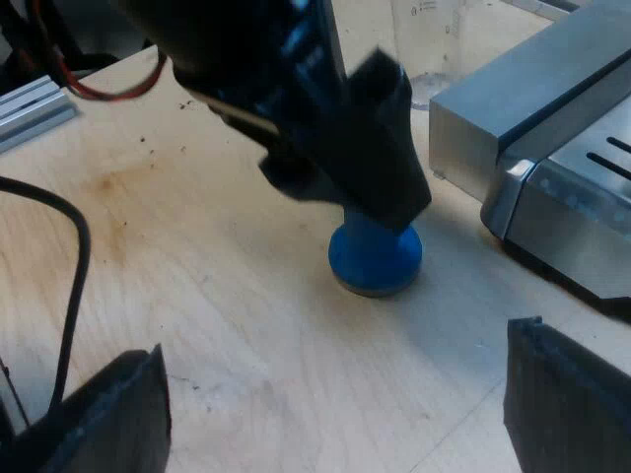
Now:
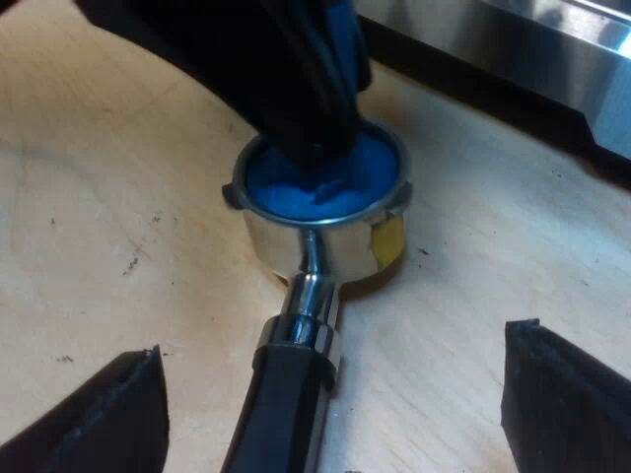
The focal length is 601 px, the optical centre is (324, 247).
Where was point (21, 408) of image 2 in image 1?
out of view
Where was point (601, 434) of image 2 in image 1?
on the gripper
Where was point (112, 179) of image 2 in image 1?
out of view
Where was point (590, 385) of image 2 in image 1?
on the gripper
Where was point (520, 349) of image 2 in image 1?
on the gripper
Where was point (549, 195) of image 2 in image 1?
out of view
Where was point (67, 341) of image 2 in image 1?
out of view
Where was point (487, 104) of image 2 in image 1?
out of view
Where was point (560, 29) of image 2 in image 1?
out of view
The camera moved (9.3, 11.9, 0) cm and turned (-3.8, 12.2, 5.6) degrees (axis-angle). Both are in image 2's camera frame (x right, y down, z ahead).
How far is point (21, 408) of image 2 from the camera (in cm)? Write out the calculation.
Match in image 1: out of view, so can't triangulate
Depth ≈ 19.5 cm
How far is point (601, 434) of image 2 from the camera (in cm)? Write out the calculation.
Match in image 1: it moves with the camera, so can't triangulate
Depth ≈ 7.8 cm
